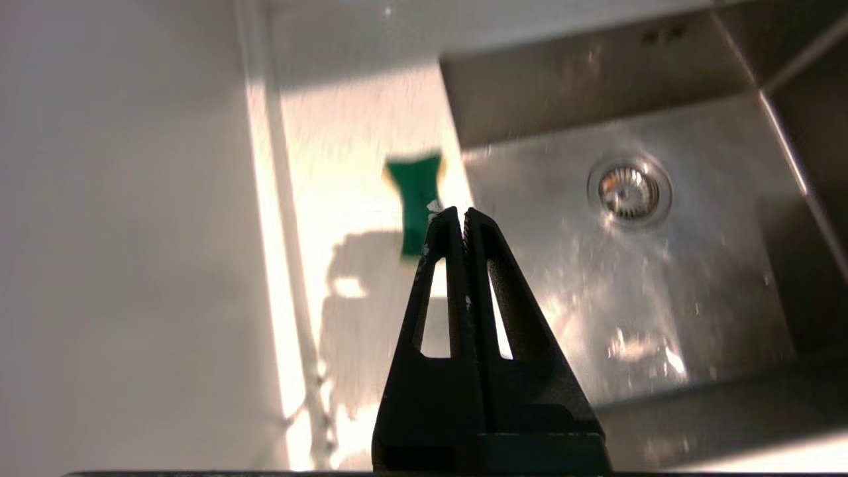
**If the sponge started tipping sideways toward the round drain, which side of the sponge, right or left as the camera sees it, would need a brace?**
right

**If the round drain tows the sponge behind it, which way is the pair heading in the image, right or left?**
right

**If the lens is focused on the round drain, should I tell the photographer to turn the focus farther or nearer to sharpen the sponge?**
nearer

